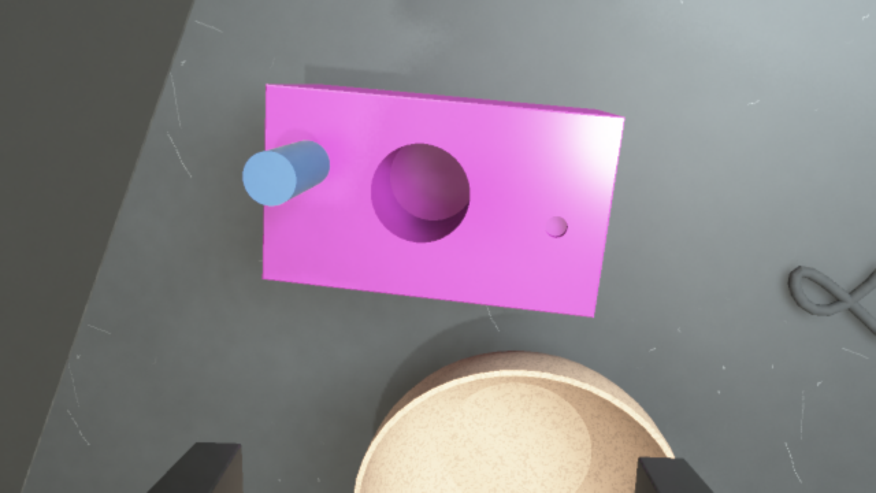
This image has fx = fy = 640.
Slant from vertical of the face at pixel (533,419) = 90°
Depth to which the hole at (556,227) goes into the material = 0.3cm
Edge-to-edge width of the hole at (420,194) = 3.5cm
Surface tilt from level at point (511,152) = 0°
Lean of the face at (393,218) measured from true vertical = 0°
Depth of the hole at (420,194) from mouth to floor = 3.9cm
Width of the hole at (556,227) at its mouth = 0.8cm
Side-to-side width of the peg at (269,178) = 1.6cm
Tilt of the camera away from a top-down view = 15°
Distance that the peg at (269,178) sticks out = 3.7cm
